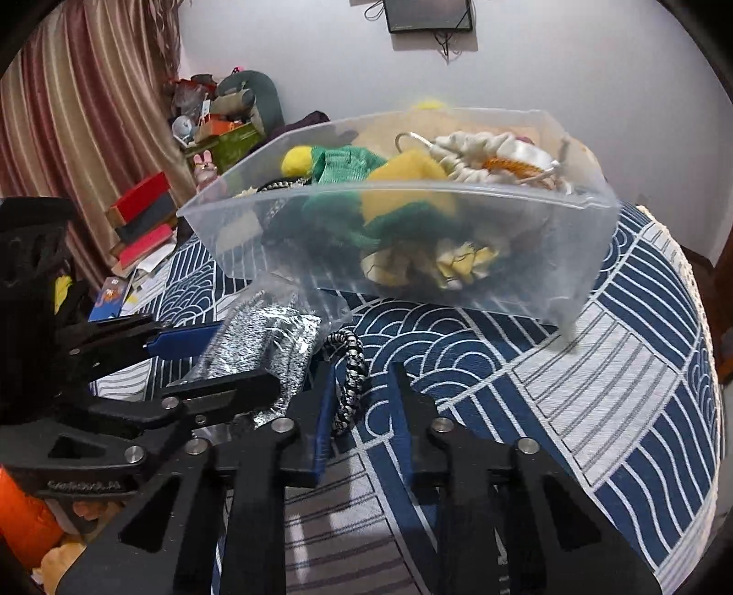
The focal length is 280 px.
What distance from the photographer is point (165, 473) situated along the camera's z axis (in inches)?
2.03

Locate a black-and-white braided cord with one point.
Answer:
[350, 365]

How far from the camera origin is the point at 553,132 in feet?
0.409

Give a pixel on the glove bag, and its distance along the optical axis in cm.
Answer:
[266,338], 13.5 cm

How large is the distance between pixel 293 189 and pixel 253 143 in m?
1.644

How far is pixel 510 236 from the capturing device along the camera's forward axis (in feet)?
0.310

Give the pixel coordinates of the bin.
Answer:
(527, 256)

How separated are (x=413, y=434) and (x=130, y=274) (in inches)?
37.88

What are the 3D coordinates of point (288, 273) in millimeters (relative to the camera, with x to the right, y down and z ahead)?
(-45, -20, 181)

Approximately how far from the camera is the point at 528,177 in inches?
3.83

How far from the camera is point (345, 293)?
172mm

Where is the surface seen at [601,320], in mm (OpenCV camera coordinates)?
(131, 9, 110)

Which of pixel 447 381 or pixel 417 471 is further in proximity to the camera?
pixel 447 381

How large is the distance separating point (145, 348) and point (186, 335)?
2.7 centimetres

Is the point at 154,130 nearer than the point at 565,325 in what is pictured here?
No

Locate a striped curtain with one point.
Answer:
(91, 115)

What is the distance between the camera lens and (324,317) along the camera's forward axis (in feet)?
0.538

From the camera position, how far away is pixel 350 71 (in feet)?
3.711

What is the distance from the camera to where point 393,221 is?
0.372ft

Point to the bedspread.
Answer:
(617, 365)

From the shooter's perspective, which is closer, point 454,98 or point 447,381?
point 447,381

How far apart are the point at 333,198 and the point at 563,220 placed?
0.092m
